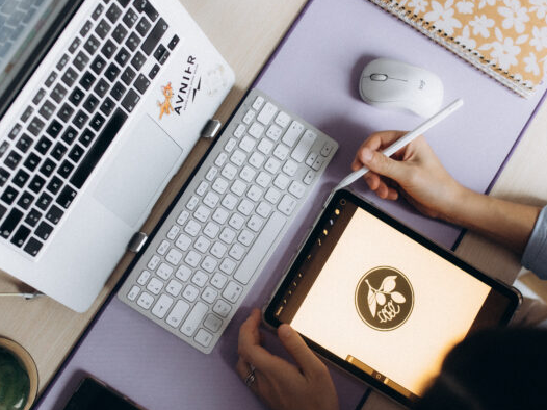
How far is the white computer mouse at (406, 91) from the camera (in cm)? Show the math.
Edge pixels: (358, 78), (443, 98)
Actual size ≈ 12.5 cm
Size in pixels = √((443 - 358)² + (98 - 78)²) = 87 px
Focal length ≈ 480 px
Distance from the camera = focal length × actual size / size in pixels = 480 × 12.5 / 87 = 69.0 cm
